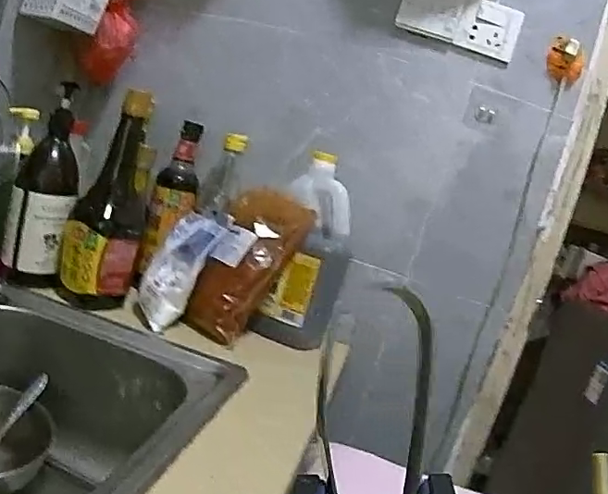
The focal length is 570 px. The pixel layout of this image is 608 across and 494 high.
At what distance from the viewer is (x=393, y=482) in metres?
0.436

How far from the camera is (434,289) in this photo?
0.794m

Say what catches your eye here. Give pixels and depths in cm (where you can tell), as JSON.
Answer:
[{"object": "steel sink", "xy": [142, 371], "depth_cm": 58.5}, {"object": "hooked handle", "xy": [413, 427]}, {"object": "spoon", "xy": [28, 398], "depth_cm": 57.8}]

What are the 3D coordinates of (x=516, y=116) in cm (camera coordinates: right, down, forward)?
(29.4, -19.5, 75.5)

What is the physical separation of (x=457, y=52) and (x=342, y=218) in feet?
0.968

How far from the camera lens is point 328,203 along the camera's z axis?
0.737m

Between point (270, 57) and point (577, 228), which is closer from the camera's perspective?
point (270, 57)

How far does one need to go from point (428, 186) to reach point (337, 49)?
0.239 meters

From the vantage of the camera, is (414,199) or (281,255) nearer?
(281,255)

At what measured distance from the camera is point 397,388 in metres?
0.814

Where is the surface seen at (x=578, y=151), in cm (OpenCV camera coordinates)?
(39.4, -15.3, 75.7)

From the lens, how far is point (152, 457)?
38.8 cm

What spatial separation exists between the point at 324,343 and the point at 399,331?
0.113 meters

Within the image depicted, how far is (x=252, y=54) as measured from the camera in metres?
0.811

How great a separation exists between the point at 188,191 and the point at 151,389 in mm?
311

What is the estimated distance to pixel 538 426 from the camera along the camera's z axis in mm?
1426

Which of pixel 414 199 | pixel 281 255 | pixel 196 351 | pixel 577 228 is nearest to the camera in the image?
pixel 196 351

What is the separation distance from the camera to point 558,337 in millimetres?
1497
